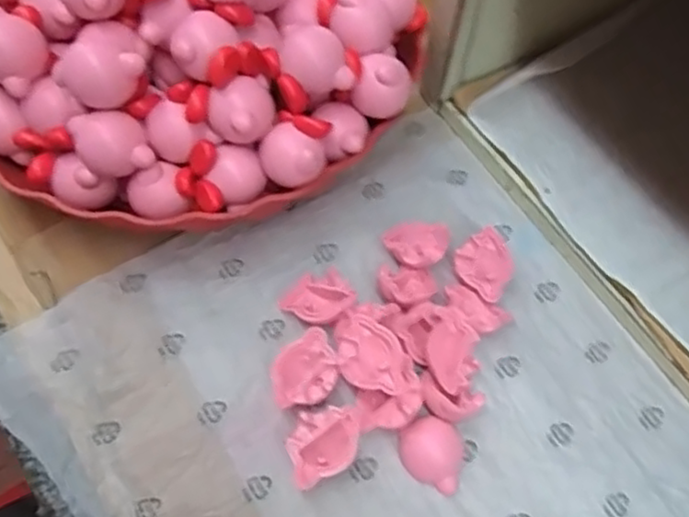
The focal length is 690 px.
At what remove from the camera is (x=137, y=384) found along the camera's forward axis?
315 millimetres

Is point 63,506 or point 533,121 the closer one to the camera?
point 63,506

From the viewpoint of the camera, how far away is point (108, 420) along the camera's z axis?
31.0 centimetres

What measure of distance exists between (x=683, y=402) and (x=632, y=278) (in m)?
0.06

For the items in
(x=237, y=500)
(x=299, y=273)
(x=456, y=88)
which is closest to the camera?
(x=237, y=500)

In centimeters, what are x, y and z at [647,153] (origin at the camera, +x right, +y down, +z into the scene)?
(16.5, -5.7, 36.2)

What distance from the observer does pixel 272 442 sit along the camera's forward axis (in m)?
0.30

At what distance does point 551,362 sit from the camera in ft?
1.07

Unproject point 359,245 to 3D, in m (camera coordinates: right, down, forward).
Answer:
(0.008, -0.007, 0.347)

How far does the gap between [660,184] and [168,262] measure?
258 mm

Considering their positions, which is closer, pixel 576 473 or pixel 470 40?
pixel 576 473

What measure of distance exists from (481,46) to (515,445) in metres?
0.20

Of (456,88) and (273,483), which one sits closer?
(273,483)

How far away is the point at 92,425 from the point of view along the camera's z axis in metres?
0.31

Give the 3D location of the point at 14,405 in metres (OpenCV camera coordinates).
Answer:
(-0.144, 0.064, 0.316)

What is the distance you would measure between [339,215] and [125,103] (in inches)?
4.45

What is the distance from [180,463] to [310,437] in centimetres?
5.7

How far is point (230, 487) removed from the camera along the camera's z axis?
297 millimetres

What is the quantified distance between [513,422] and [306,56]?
0.616ft

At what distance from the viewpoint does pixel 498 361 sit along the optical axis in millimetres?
325

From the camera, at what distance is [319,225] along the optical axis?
0.35 m

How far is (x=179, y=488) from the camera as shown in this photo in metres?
0.30

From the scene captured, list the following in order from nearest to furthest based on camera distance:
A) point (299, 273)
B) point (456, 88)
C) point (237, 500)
point (237, 500) → point (299, 273) → point (456, 88)
